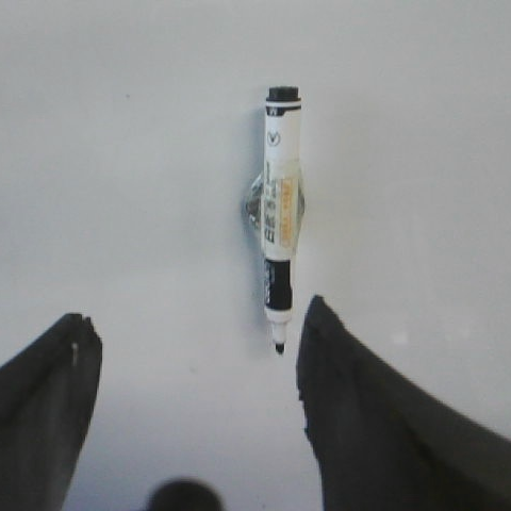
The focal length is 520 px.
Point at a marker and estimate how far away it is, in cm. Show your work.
Location: (281, 204)
Endpoints: (260, 220), (299, 220)
Size in the image = 299 - 260 = 39 px
Real size ≈ 1.8 cm
Distance = focal length × real size / size in the image = 520 × 1.8 / 39 = 24.0 cm
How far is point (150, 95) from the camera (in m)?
0.242
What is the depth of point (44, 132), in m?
0.249
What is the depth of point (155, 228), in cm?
26.8
